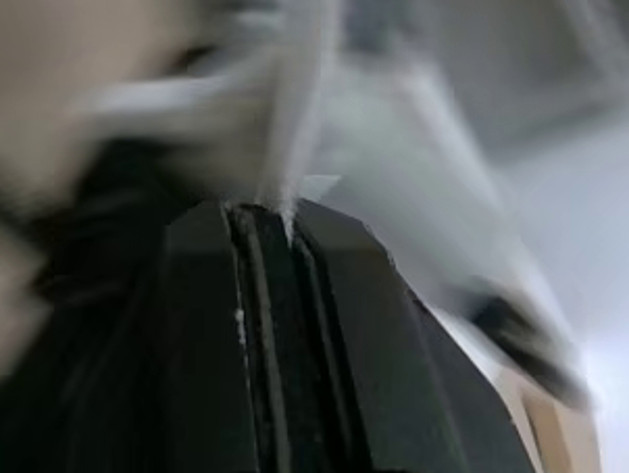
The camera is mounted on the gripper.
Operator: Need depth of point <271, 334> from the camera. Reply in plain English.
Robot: Depth: 6.8 cm.
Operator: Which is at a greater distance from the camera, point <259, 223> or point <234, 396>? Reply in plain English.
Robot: Probably point <259, 223>.
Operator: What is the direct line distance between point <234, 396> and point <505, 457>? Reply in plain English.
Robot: roughly 2.2 cm
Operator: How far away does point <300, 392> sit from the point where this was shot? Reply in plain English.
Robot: It's roughly 6.5 cm from the lens.
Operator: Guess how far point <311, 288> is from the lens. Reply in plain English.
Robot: I'd estimate 7.3 cm.
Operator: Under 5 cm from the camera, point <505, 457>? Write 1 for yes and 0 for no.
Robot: 0
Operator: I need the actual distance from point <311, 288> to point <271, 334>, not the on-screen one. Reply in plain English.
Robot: ~0.7 cm
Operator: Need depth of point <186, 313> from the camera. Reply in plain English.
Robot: 6.8 cm, roughly.
